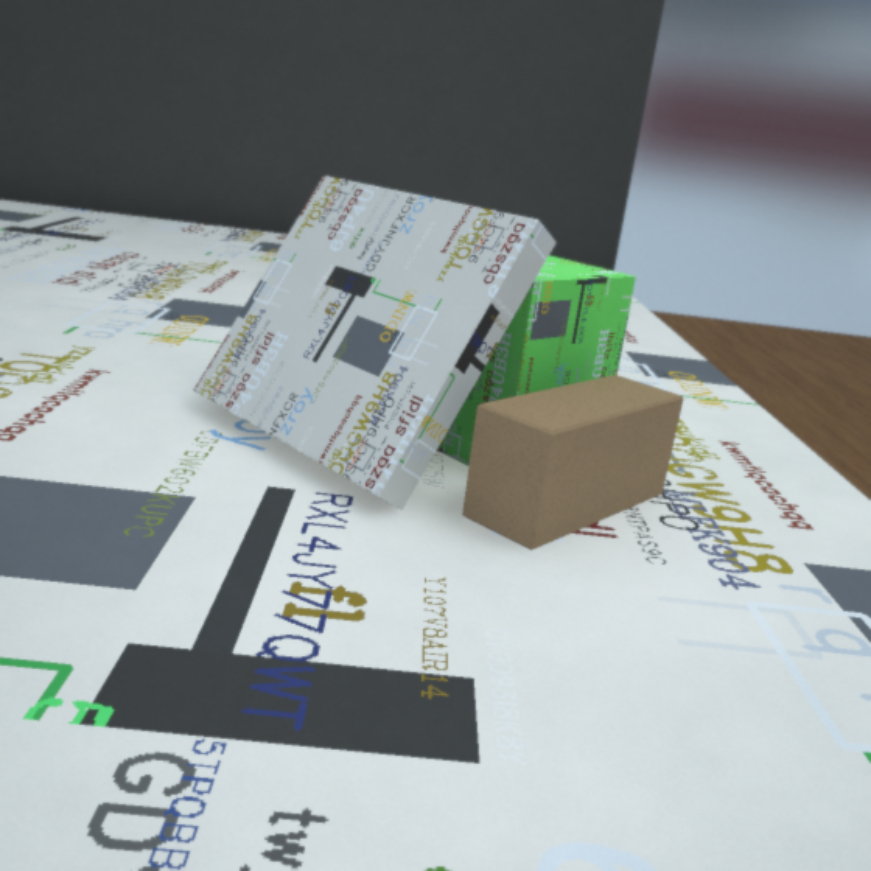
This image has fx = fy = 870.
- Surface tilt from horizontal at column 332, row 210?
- Approx. 56 deg
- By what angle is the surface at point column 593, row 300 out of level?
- Approx. 90 deg
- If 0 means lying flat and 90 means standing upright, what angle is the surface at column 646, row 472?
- Approx. 90 deg
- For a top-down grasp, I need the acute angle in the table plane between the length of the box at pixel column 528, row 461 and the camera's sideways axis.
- Approx. 47 deg
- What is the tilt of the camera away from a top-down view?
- Approx. 71 deg
